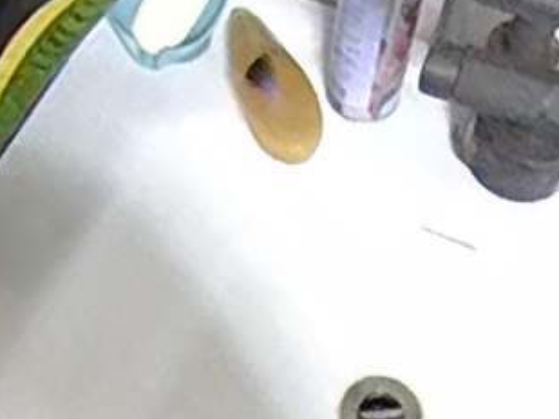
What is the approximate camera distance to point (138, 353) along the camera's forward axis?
746 millimetres

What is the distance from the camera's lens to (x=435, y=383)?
79.7 centimetres

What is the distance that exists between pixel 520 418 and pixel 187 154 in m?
0.299

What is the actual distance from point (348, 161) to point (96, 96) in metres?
0.181

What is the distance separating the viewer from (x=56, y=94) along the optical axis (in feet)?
2.490

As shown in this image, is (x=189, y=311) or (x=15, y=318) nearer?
(x=15, y=318)

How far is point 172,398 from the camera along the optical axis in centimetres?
75.0

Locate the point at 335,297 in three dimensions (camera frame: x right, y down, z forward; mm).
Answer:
(41, 64, 797)

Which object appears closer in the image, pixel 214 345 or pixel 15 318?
pixel 15 318

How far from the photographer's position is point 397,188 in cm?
78.4

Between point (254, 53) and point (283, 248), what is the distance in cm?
14.0

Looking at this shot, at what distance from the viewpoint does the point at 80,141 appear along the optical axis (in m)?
0.755

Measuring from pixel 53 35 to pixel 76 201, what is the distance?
0.630ft

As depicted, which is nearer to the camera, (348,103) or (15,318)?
(15,318)

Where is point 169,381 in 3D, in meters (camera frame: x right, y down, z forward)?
(-0.075, 0.118, 0.753)

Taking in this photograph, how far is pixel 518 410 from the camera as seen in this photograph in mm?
780

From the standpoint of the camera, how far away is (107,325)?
735 millimetres

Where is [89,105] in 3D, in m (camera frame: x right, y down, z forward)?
(-0.131, -0.072, 0.760)

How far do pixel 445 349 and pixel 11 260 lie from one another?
31.2 centimetres

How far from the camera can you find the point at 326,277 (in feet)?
2.609
